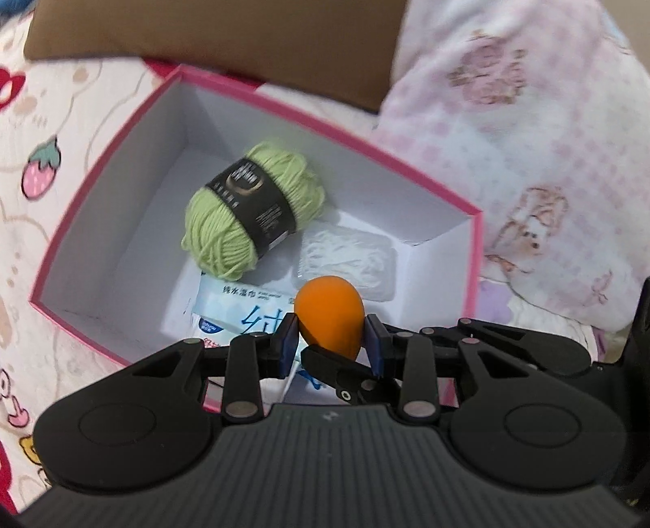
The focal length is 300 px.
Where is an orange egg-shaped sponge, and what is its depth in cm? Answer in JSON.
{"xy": [328, 307], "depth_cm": 14.8}
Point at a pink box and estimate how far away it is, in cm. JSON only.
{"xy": [116, 279], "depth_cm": 21.8}
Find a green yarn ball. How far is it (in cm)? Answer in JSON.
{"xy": [215, 237], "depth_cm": 19.9}
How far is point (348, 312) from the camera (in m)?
0.149
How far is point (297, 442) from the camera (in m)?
0.051
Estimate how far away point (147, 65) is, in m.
0.281
